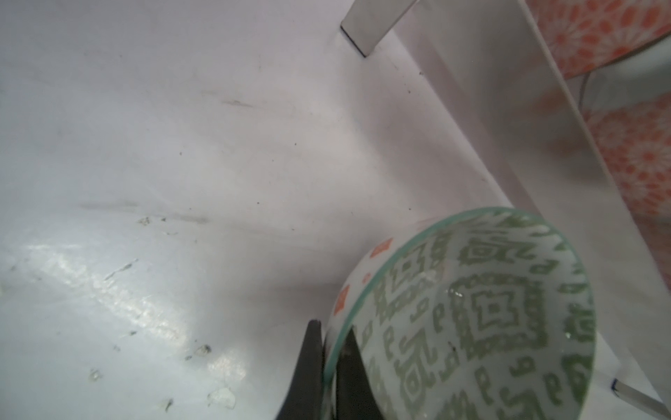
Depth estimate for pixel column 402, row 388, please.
About 11.9 cm from the camera.
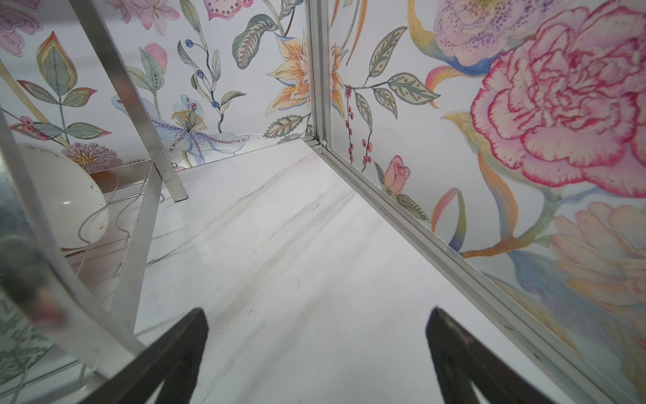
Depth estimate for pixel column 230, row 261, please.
About 26.8 cm from the camera.
